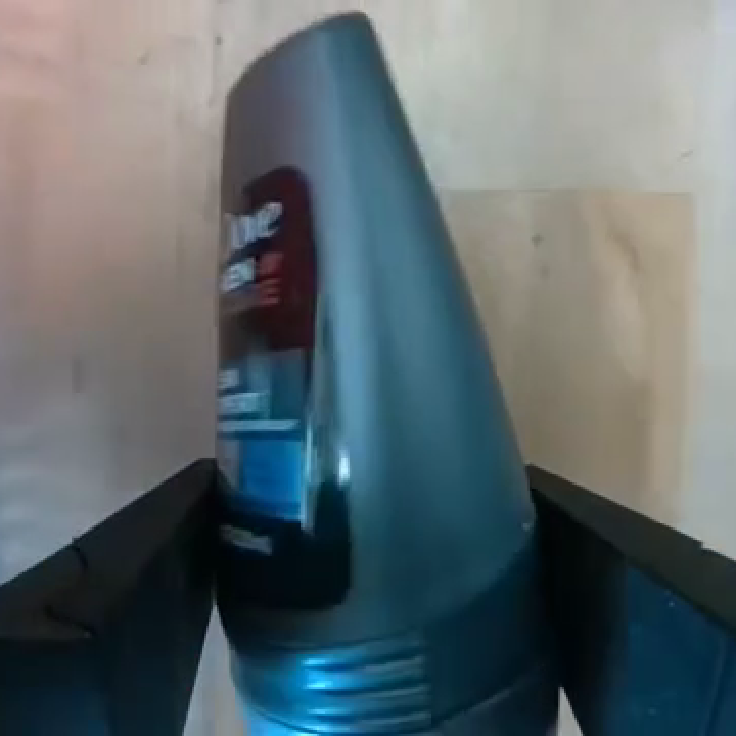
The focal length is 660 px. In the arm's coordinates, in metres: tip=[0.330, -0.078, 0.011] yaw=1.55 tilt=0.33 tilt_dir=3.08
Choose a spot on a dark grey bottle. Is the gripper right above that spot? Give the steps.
Dark grey bottle: pixel (350, 389)
Spot straight below the gripper: (367, 489)
Offset right in the picture: about -0.004 m
Offset up in the picture: about 0.018 m
Picture right, in the arm's axes = (cos(yaw), sin(yaw)) = (cos(1.55), sin(1.55)) = (0.021, 1.000)
Picture up, in the arm's axes = (-sin(yaw), cos(yaw)) = (-1.000, 0.021)
Move = offset right * picture right + offset up * picture up = -0.004 * (0.021, 1.000) + 0.018 * (-1.000, 0.021) = (-0.018, -0.004) m
New position = tip + move = (0.330, -0.078) + (-0.018, -0.004) = (0.312, -0.082) m
Distance to move = sqrt((-0.018)^2 + (-0.004)^2) = 0.018 m
Lined up (within 0.02 m)? 0.018 < 0.02, so yes
